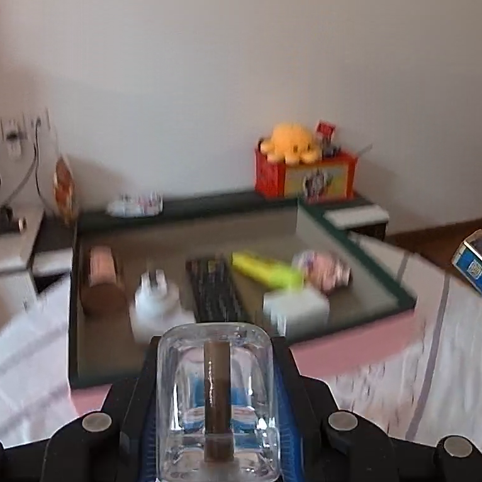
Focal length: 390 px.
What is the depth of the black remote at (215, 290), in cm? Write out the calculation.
Real size ≈ 4.2 cm
Edge pixels: (193, 295), (236, 287)
Size in pixels = sqrt((236 - 193)^2 + (295 - 287)^2) = 44 px
Distance = focal length * real size / size in pixels = 390 * 4.2 / 44 = 37.2 cm
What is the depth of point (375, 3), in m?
1.24
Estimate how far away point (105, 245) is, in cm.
43.5
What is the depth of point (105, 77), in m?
1.16
